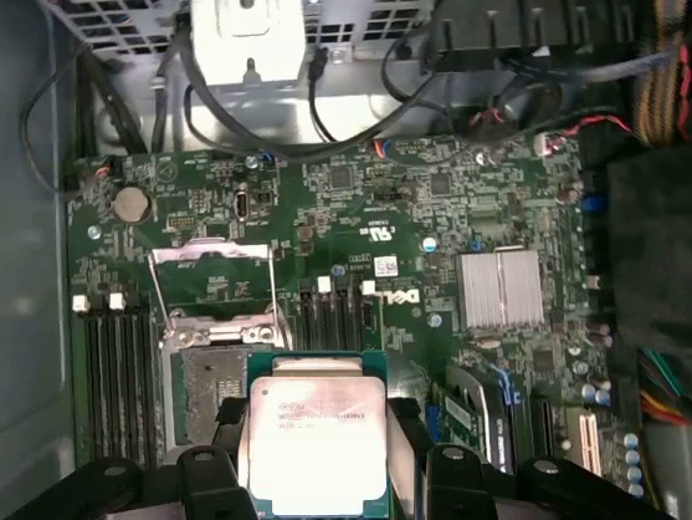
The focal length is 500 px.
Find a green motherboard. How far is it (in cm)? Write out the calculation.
Location: (447, 268)
Endpoints: (73, 300), (593, 311)
Size in the image = √((593 - 73)² + (311 - 300)²) = 520 px
Actual size ≈ 29.5 cm
Distance from the camera = focal length · actual size / size in the image = 500 · 29.5 / 520 = 28.4 cm
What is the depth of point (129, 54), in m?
0.296
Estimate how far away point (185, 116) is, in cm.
30.2
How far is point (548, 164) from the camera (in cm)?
28.9
